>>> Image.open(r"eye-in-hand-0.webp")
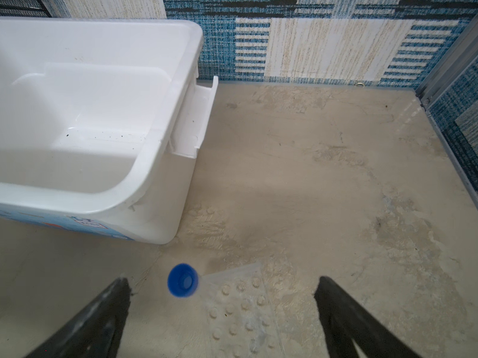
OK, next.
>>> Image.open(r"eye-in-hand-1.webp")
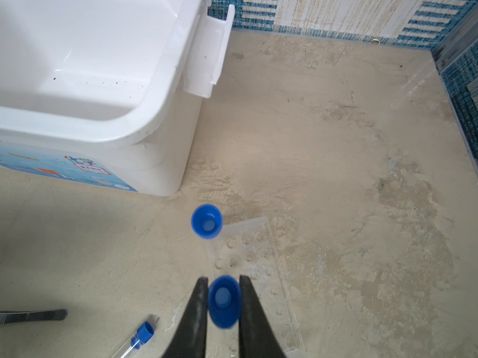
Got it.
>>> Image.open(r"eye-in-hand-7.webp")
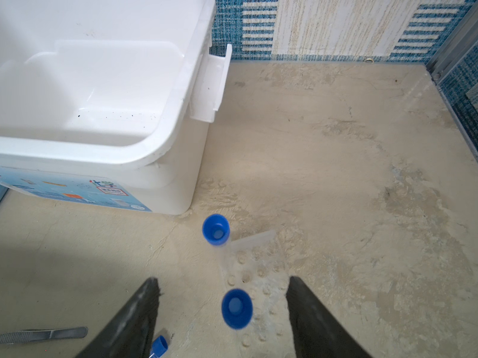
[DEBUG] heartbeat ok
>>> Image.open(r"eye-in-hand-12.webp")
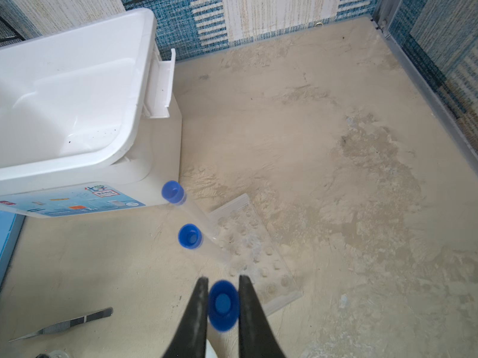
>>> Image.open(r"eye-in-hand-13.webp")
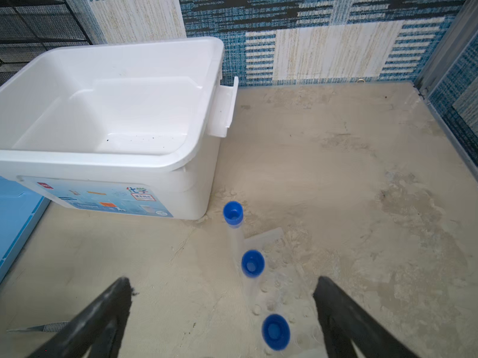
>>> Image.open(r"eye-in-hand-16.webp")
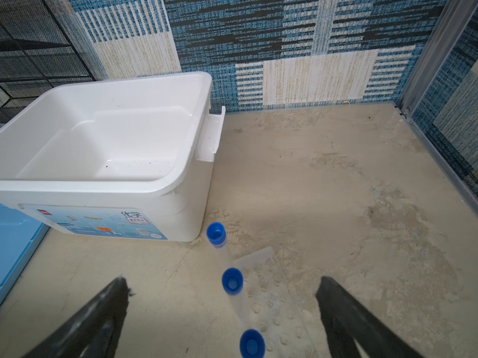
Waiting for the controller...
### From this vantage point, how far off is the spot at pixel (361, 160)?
roughly 42 centimeters

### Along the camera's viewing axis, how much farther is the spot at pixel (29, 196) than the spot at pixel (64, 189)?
roughly 3 centimeters

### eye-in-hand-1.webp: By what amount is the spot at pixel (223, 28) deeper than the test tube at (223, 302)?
roughly 11 centimeters

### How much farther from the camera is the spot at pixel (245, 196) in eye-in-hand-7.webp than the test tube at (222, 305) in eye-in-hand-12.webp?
23 centimeters

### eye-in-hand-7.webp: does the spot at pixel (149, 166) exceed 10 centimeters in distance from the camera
yes

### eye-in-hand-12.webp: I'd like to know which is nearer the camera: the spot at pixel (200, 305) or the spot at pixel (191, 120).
the spot at pixel (200, 305)

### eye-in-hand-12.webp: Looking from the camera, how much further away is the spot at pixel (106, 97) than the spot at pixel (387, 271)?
roughly 10 centimeters

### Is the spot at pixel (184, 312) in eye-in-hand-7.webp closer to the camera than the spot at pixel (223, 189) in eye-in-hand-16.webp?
yes

